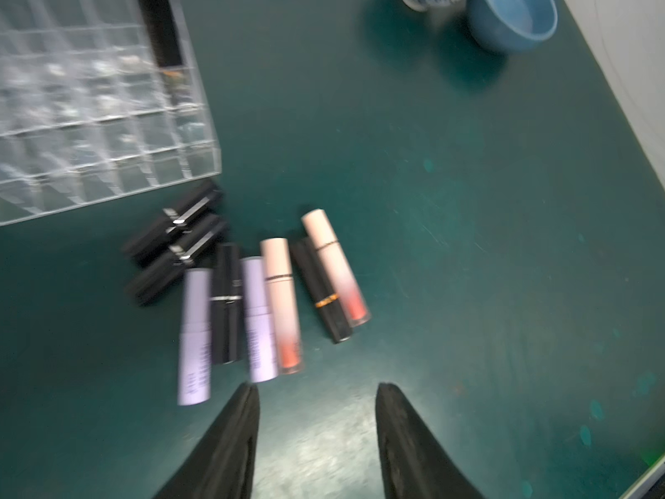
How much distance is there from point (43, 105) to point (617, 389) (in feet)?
1.870

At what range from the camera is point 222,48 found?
24.5cm

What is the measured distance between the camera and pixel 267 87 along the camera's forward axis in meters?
0.252

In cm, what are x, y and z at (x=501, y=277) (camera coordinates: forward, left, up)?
(29.5, -17.1, -2.6)

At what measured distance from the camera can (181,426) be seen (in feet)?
0.598

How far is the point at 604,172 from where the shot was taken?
38.7 centimetres

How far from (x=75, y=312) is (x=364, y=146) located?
26.0 cm

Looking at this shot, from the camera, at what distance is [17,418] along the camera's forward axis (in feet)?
0.513

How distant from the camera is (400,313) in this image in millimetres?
251

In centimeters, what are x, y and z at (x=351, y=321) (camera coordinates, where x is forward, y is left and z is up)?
(22.2, -1.4, -5.2)

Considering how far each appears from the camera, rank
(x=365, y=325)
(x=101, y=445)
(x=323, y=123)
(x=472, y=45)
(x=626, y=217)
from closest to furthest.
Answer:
(x=101, y=445) → (x=365, y=325) → (x=323, y=123) → (x=472, y=45) → (x=626, y=217)

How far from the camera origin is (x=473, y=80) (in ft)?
1.129

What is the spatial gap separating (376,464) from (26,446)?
0.224 metres

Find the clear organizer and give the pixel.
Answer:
(53, 129)

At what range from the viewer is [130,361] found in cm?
18.0

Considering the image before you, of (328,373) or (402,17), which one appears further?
(402,17)

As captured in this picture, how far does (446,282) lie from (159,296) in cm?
24.4

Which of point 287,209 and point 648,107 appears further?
point 648,107
